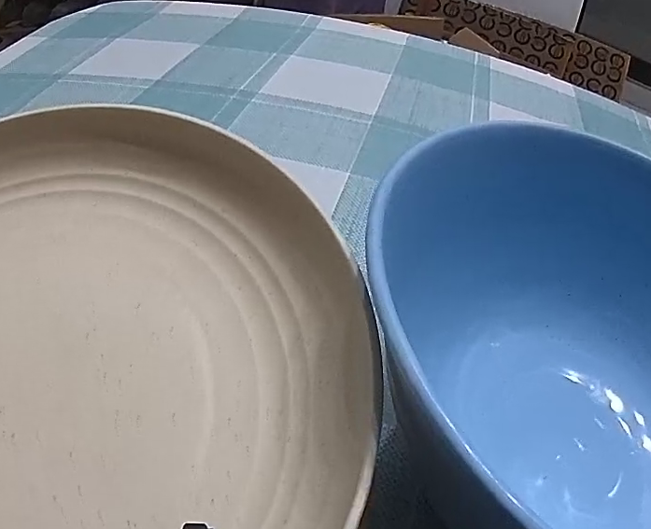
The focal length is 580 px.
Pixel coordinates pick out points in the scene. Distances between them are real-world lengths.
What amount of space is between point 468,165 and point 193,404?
4.28 inches

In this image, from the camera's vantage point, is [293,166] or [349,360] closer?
[349,360]

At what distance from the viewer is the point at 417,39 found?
0.486 meters

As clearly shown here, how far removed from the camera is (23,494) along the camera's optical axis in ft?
0.410

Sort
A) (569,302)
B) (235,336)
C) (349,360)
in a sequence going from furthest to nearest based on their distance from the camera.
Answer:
1. (569,302)
2. (235,336)
3. (349,360)

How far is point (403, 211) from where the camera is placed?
148 millimetres

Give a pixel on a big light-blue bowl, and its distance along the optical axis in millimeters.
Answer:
(616,396), 197 millimeters

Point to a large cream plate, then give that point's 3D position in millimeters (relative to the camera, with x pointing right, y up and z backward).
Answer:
(56, 368), at (-76, -27, -148)

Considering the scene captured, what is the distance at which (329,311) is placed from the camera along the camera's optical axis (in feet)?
0.464

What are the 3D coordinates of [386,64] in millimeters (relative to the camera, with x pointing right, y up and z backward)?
(49, 158, -430)

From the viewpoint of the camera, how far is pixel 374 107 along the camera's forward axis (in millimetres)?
369

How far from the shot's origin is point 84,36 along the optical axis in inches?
17.66

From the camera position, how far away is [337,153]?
32.0 cm

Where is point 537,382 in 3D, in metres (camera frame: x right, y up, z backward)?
(0.080, -0.040, -0.201)

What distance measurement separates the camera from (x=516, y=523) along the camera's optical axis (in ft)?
0.271

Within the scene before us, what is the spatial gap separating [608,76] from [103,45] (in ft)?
3.441

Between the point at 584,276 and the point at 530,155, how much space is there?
2.10 inches

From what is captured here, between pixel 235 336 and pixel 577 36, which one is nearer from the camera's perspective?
pixel 235 336

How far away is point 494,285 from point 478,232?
0.025 meters
